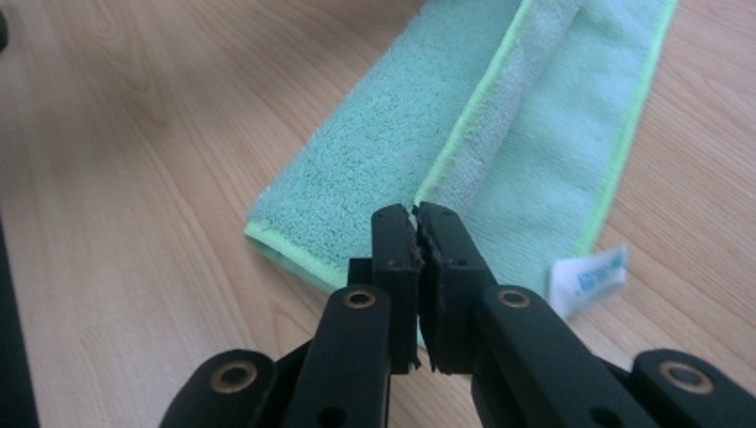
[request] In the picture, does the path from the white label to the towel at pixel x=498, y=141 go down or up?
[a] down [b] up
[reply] [b] up
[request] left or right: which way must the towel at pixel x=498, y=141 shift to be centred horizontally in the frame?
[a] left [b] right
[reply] [a] left
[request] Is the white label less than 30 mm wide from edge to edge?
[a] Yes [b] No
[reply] [a] Yes
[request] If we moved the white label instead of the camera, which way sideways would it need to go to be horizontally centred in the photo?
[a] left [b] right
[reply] [a] left
